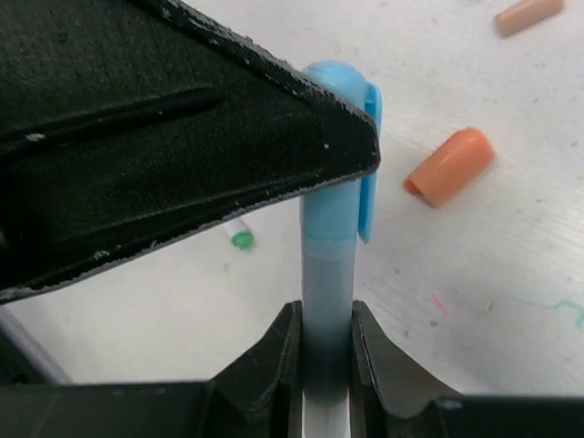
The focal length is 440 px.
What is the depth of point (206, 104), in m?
0.082
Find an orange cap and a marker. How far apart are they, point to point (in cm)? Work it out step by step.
Orange cap: at (466, 154), depth ≈ 21.0 cm
Marker: at (337, 212), depth ≈ 10.8 cm
Gap in the image plane ≈ 7.2 cm
Depth gap = 21.0 - 10.8 = 10.2 cm
Total distance = √(gap in the image plane² + depth gap²) = √(7.2² + 10.2²) = 12.5 cm
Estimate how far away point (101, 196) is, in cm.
8.1
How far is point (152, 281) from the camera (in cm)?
31.1
